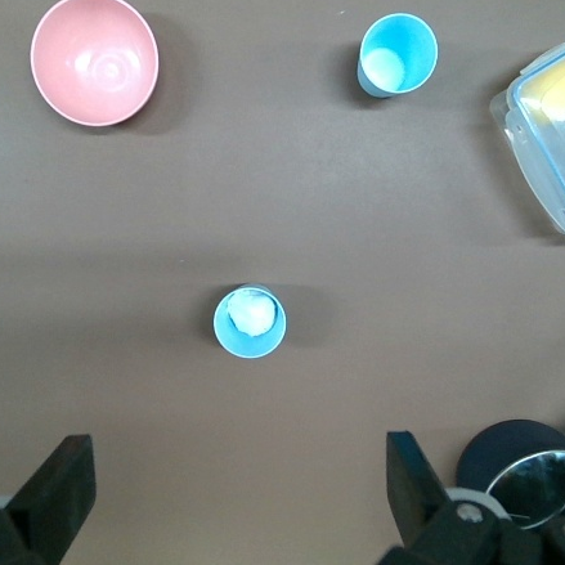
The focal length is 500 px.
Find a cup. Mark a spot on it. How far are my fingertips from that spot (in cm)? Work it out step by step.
Where the fingertips would meet: pixel (241, 439), depth ≈ 16.4 cm
Cup: pixel (398, 46), depth ≈ 54.5 cm
Forward = object depth - fingertip depth = 54.5 - 16.4 = 38.1 cm
Right of the fingertips ≈ 14.7 cm
Down from the fingertips ≈ -29.2 cm
Straight-line distance = sqrt(forward^2 + right^2 + down^2) = sqrt(38.1^2 + 14.7^2 + (-29.2)^2) = 50.2 cm
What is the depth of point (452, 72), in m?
0.57
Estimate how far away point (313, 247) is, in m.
0.60
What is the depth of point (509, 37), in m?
0.56
